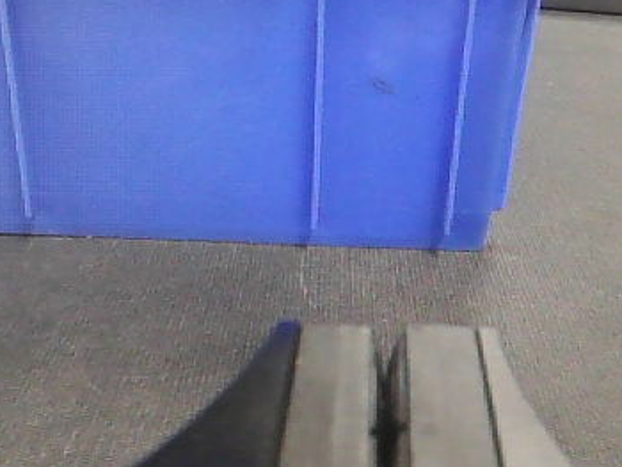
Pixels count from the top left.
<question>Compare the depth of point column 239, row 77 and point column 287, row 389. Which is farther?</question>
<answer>Point column 239, row 77</answer>
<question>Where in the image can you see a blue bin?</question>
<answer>column 176, row 39</answer>
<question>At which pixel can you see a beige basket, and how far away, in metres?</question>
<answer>Not visible</answer>
